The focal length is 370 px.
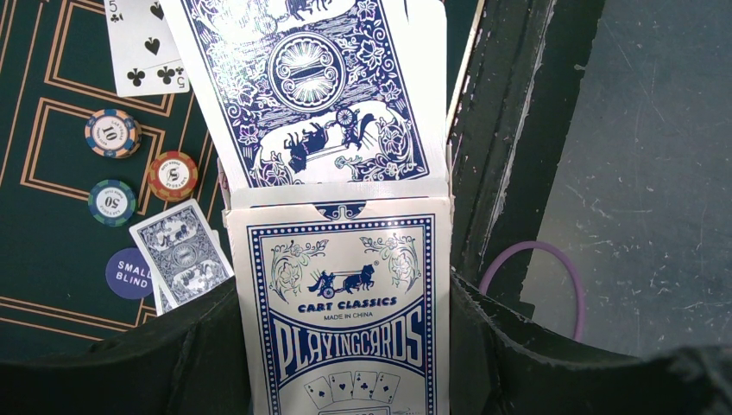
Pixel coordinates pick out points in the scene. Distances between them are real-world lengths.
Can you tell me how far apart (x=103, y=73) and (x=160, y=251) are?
165 mm

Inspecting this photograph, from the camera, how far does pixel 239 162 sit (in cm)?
10.4

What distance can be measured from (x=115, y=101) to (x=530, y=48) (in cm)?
38.6

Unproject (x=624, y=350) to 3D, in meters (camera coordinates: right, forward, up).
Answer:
(0.261, 0.378, -0.144)

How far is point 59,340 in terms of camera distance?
334 mm

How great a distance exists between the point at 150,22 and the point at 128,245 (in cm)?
20.1

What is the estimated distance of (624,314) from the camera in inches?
14.79

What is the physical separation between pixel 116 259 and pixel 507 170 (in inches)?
14.63

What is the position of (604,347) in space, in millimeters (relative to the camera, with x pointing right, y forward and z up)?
(239, 376, -139)

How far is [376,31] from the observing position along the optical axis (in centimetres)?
10.3

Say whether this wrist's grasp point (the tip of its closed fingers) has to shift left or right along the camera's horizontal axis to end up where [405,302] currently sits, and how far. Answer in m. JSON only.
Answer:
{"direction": "right", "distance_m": 0.018}

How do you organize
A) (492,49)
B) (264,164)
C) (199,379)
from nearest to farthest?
1. (199,379)
2. (264,164)
3. (492,49)

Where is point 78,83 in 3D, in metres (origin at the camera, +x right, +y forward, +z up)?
(-0.259, 0.323, 0.112)

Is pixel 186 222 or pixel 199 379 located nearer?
pixel 199 379

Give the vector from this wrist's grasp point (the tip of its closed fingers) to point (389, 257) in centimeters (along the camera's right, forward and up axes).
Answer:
(1.3, -3.9, 1.1)

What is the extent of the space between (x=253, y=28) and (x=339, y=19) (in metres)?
0.024

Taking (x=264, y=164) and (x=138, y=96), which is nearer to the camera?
(x=264, y=164)

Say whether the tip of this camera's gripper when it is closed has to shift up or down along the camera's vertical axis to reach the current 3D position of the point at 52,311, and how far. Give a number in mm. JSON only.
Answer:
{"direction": "down", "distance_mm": 67}

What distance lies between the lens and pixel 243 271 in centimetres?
10.6

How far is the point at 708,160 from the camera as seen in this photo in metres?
0.375

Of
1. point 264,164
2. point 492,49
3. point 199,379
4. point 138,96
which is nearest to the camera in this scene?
point 199,379

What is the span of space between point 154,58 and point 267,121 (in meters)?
0.298

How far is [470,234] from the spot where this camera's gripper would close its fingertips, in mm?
236

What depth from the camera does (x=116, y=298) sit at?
1.104 ft

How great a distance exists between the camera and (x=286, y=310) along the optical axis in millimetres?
109

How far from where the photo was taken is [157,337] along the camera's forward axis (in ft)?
0.250

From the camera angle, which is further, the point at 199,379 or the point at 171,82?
the point at 171,82
